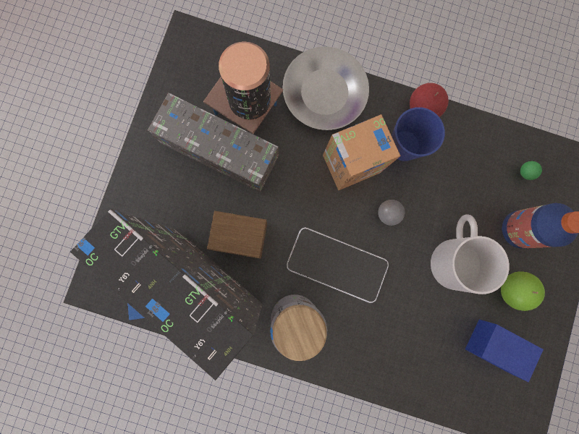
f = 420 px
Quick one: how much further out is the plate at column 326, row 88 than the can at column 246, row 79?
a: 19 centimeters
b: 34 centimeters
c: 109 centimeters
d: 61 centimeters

a

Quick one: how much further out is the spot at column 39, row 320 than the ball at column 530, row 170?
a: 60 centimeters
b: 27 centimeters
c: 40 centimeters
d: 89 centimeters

d

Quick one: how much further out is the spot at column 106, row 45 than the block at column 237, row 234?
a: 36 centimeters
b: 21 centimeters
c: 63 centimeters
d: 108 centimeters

d

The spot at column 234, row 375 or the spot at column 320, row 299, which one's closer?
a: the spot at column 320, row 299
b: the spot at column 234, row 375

a

